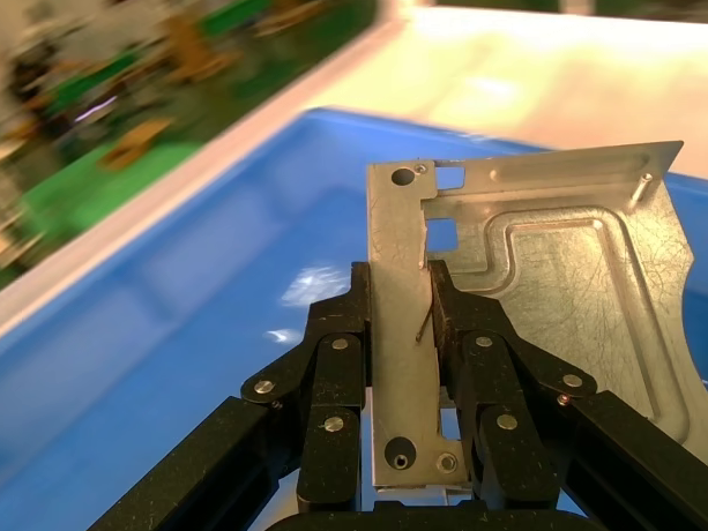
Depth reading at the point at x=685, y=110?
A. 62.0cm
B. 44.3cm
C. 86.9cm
B.
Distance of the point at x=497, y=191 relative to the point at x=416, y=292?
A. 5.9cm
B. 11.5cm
A.
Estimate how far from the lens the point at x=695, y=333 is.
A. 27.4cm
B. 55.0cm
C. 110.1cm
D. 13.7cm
A.
